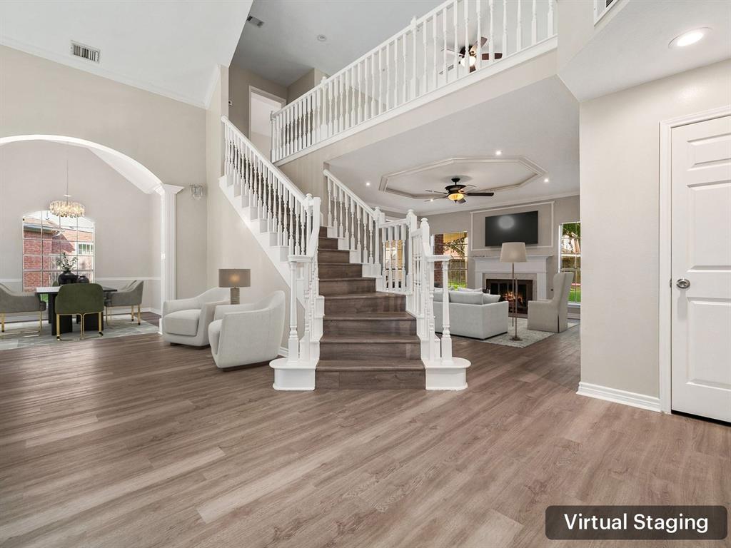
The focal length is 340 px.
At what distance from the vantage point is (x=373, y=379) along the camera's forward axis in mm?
3092

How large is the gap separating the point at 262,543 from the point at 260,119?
9533 millimetres

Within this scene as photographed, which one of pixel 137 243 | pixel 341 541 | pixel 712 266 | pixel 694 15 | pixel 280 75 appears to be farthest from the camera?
pixel 137 243

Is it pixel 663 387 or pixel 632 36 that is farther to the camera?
pixel 663 387

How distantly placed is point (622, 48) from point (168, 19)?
5.54 metres

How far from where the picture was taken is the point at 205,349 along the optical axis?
4.60 metres

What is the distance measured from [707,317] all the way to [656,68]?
1.80m

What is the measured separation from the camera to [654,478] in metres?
1.74

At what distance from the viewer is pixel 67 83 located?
4828 mm

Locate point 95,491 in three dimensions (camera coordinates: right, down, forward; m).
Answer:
(-1.29, 1.04, 1.63)

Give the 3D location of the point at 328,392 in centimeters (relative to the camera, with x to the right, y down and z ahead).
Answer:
(-33, 103, 297)

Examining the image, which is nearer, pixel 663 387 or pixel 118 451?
pixel 118 451

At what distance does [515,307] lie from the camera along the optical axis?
17.1ft

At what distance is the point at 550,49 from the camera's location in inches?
115

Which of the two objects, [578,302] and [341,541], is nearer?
[341,541]

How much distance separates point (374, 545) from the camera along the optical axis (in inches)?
51.7

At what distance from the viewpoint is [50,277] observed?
25.0ft

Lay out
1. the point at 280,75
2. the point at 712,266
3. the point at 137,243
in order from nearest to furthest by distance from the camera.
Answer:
the point at 712,266, the point at 280,75, the point at 137,243

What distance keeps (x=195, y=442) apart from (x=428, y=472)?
1423 millimetres

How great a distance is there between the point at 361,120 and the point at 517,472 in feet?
14.2

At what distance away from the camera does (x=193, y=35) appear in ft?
16.8

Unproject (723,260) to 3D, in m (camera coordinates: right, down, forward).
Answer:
(2.45, -0.10, 2.34)

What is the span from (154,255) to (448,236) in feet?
26.2
